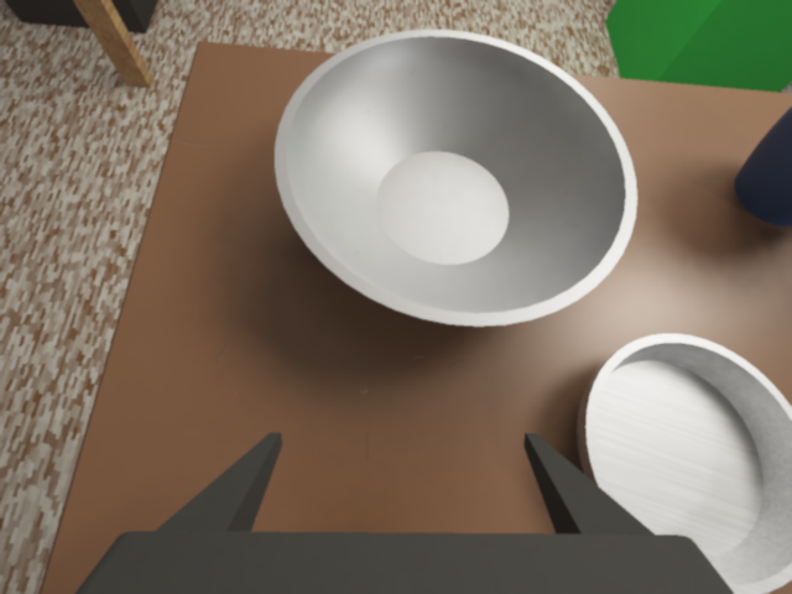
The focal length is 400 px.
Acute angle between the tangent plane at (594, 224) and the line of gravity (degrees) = 40
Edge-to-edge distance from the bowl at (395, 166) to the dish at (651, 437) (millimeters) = 30
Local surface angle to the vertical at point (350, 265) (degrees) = 36
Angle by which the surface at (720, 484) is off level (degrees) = 0
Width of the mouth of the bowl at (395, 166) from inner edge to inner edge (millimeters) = 123
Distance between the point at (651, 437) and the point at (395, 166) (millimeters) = 148
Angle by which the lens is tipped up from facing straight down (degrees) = 22
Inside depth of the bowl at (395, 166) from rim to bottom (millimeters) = 32
